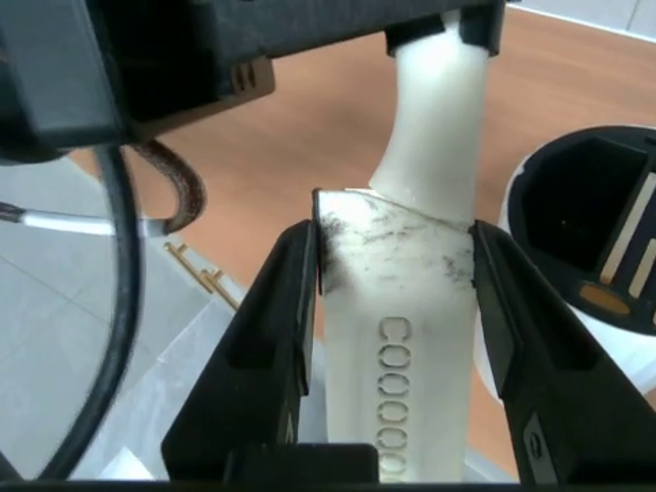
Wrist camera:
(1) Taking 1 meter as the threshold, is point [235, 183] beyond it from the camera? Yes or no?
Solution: No
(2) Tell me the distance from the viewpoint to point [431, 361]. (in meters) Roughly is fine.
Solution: 0.13 meters
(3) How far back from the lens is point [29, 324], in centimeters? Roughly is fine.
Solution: 98 centimeters
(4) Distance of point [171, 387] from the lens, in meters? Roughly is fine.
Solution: 1.32 meters
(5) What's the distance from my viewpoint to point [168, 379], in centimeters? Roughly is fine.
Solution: 134 centimeters
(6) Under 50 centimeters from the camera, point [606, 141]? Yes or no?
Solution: Yes
